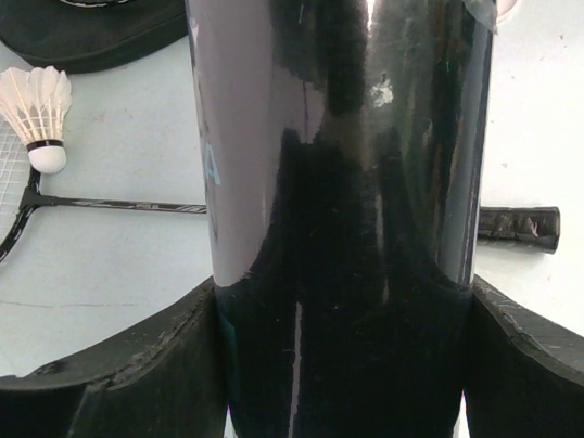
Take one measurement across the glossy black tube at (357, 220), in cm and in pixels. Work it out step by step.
Real size ≈ 5.6 cm
Edges: (212, 220), (475, 220)
Size in pixels = 475 − 212 = 263 px
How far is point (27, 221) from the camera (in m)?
0.39
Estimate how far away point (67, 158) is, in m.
0.40
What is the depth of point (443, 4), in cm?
7.4
